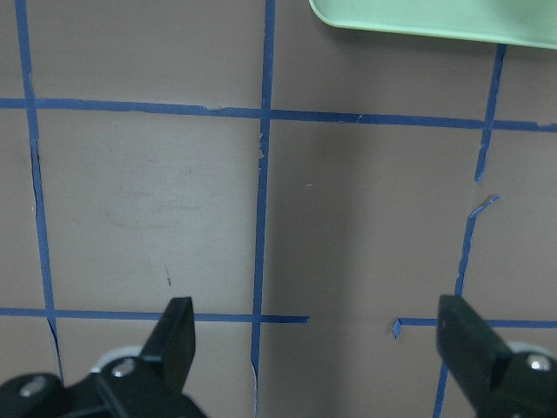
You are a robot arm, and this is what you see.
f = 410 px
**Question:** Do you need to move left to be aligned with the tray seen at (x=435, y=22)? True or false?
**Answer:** false

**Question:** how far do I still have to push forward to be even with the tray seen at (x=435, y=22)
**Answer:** 29 cm

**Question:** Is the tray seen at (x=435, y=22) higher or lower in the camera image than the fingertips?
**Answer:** higher

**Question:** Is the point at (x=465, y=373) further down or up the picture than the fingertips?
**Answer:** down

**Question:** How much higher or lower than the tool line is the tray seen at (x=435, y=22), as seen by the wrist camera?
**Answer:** up 17 cm

